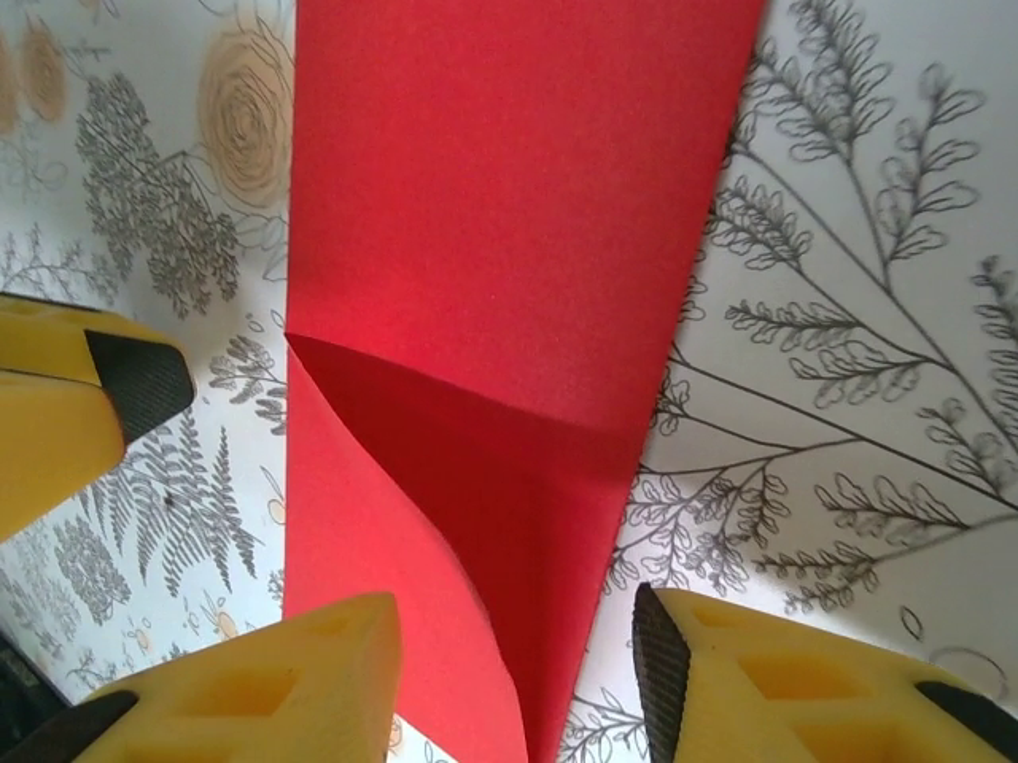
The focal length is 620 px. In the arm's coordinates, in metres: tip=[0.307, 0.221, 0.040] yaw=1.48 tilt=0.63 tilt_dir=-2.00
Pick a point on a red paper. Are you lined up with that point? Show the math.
Red paper: at (506, 159)
Where the gripper would land if lowered vertically: (603, 543)
Gap right in the picture ≈ -0.019 m
Gap up in the picture ≈ 0.069 m
Picture right, in the arm's axes = (cos(yaw), sin(yaw)) = (cos(1.48), sin(1.48)) = (0.091, 0.996)
Picture up, in the arm's axes = (-sin(yaw), cos(yaw)) = (-0.996, 0.091)
Move = gap right · picture right + gap up · picture up = -0.019 · (0.091, 0.996) + 0.069 · (-0.996, 0.091) = (-0.070, -0.013) m
New position = tip + move = (0.307, 0.221) + (-0.070, -0.013) = (0.237, 0.208) m
Distance to move = √((-0.070)² + (-0.013)²) = 0.071 m
Lined up (within 0.02 m)? 0.071 ≥ 0.02, so no
